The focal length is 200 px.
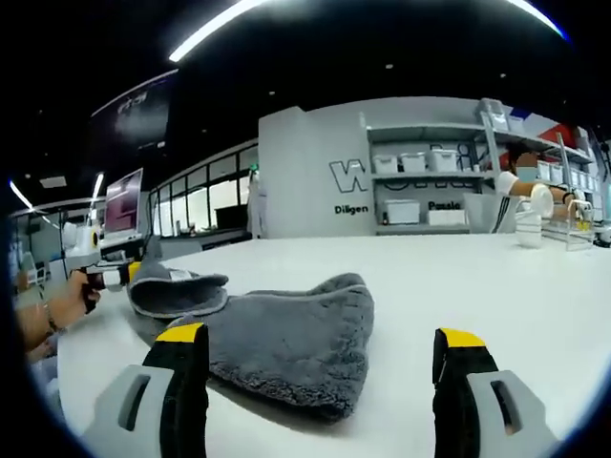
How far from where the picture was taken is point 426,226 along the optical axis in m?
1.949

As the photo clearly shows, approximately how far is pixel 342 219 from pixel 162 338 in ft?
9.169

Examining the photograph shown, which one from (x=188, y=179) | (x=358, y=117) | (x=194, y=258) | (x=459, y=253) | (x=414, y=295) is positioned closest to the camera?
(x=414, y=295)

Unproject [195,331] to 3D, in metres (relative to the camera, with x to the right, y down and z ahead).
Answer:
(-0.061, 0.046, 0.079)

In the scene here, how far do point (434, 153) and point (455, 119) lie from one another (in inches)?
44.74

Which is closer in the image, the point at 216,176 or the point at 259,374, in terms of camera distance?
the point at 259,374

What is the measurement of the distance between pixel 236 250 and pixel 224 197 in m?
3.861

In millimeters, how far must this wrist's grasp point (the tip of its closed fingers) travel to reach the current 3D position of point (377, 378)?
76

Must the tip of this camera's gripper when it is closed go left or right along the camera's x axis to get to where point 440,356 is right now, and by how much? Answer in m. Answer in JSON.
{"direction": "right", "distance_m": 0.051}

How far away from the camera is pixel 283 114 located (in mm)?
2746

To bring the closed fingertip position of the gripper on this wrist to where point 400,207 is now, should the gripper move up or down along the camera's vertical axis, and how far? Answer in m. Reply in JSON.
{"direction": "up", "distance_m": 0.405}

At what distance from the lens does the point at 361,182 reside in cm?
265.4

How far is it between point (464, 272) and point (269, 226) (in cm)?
288.2

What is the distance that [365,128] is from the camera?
192.3cm

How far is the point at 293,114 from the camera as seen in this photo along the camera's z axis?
2703mm

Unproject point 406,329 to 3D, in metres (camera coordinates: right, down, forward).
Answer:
(0.104, 0.107, 0.204)

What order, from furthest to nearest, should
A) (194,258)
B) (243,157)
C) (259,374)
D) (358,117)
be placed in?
1. (243,157)
2. (358,117)
3. (194,258)
4. (259,374)

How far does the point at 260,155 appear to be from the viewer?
2.934 metres

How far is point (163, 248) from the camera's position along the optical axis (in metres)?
2.352

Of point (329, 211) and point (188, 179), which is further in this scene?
point (188, 179)

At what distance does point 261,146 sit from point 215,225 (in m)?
2.447

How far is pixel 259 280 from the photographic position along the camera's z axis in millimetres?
439

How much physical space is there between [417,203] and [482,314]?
217.7 cm

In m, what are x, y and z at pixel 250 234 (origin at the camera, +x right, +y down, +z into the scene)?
(-0.990, -0.061, 2.892)

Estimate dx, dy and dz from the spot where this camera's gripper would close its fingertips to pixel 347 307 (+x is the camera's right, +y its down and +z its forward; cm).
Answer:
(1.9, 1.4, 6.5)

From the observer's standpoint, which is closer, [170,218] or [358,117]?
[358,117]

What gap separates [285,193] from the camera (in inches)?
114.19
